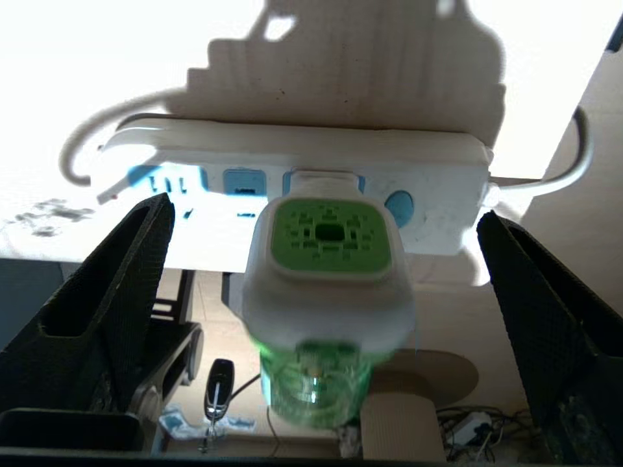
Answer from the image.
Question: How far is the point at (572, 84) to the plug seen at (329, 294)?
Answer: 14.5 cm

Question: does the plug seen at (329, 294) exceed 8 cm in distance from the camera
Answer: Yes

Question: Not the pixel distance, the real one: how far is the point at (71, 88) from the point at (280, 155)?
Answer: 10.0 cm

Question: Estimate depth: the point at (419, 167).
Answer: 18.4 cm

